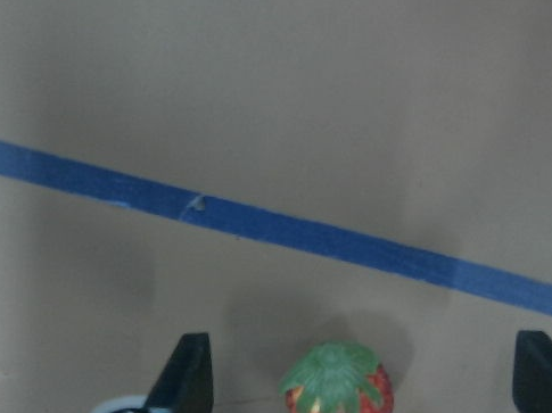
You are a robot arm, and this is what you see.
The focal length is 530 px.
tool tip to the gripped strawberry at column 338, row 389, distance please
Distance from the claw tips to the gripped strawberry at column 338, row 389 is estimated at 19 mm.
